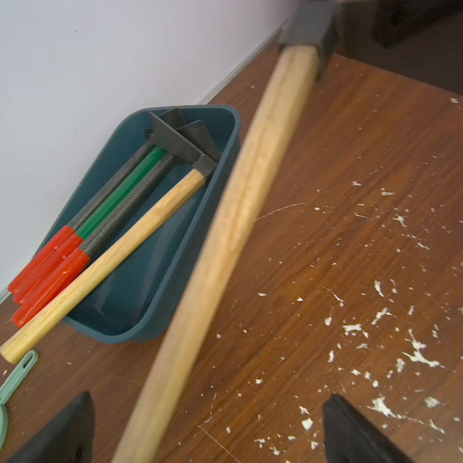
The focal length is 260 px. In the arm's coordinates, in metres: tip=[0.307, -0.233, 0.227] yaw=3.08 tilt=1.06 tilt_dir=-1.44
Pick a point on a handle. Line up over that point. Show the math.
Handle: at (16, 377)
Where the gripper would land: (274, 416)
Gap right in the image ≈ -0.375 m
Gap up in the image ≈ 0.054 m
Image right, in the arm's axes = (cos(yaw), sin(yaw)) = (cos(3.08), sin(3.08)) = (-0.998, 0.062)
Image up, in the arm's axes = (-sin(yaw), cos(yaw)) = (-0.062, -0.998)
Move = gap right * image right + gap up * image up = -0.375 * (-0.998, 0.062) + 0.054 * (-0.062, -0.998) = (0.371, -0.077) m
New position = tip + move = (0.307, -0.233) + (0.371, -0.077) = (0.678, -0.310) m
Length of the move = sqrt(0.371^2 + (-0.077)^2) = 0.379 m
Lined up before moving (within 0.02 m)? 0.379 >= 0.02, so no
